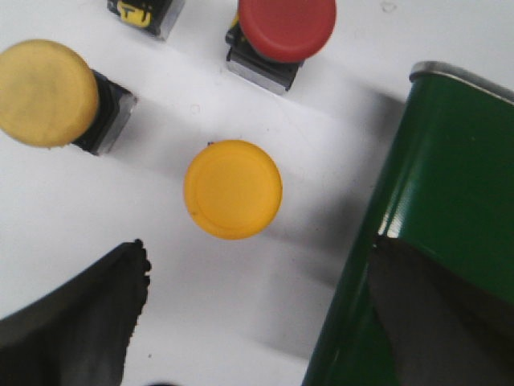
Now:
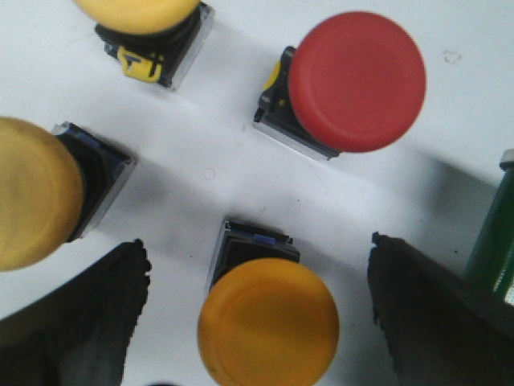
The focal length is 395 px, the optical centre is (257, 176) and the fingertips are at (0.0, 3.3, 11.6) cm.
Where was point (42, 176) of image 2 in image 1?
[71, 78]
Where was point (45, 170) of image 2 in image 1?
[72, 74]
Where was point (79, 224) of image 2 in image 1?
[96, 136]
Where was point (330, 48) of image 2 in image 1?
out of view
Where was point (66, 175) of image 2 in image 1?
[86, 77]
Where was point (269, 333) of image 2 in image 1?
[232, 187]
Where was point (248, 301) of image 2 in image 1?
[217, 166]
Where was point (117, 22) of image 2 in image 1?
out of view
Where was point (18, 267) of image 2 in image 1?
[58, 142]
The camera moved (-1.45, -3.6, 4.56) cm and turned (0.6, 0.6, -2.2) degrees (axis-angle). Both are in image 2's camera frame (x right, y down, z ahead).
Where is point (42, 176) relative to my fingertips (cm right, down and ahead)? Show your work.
In image 1: (71, 78)
Lens distortion: small
Corrected for the turn = (71, 78) rotated by (-0.6, -0.6, 2.2) degrees = (70, 75)
Parallax in y = 75 - 176 = -101 px
Pixels from centre = 75 - 176 = -101 px
Depth = (focal length · move down - pixels from centre · move ahead) / parallax = (395 · (-3.6) - (-101) · 4.56) / (-101) = (-1422 - (-460.56)) / (-101) = -961.44 / (-101) = 9.5 cm
Right of the camera = (x - centre x) · depth / focal length = (42 - 257) · 9.5 / 395 = -5.2 cm
Down from the camera = (y - centre y) · depth / focal length = (176 - 176) · 9.5 / 395 = 0.0 cm
From the fingertips = (right, down, depth) - fingertips = (-5.2, 0.0, 9.5) - (0.0, 3.3, 11.6) = (-5.2, -3.3, -2.1) cm
Is that point where the fingertips would close? no
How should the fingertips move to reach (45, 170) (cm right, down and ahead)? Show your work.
In image 1: (72, 74)
Lens distortion: small
Corrected for the turn = (72, 74) rotated by (-0.6, -0.6, 2.2) degrees = (71, 71)
Parallax in y = 71 - 170 = -99 px
Pixels from centre = 71 - 176 = -105 px
Depth = (focal length · move down - pixels from centre · move ahead) / parallax = (395 · (-3.6) - (-105) · 4.56) / (-99) = (-1422 - (-478.8)) / (-99) = -943.2 / (-99) = 9.5 cm
Right of the camera = (x - centre x) · depth / focal length = (45 - 257) · 9.5 / 395 = -5.1 cm
Down from the camera = (y - centre y) · depth / focal length = (170 - 176) · 9.5 / 395 = -0.1 cm
From the fingertips = (right, down, depth) - fingertips = (-5.1, -0.1, 9.5) - (0.0, 3.3, 11.6) = (-5.1, -3.4, -2.1) cm
Is that point where the fingertips would close? no
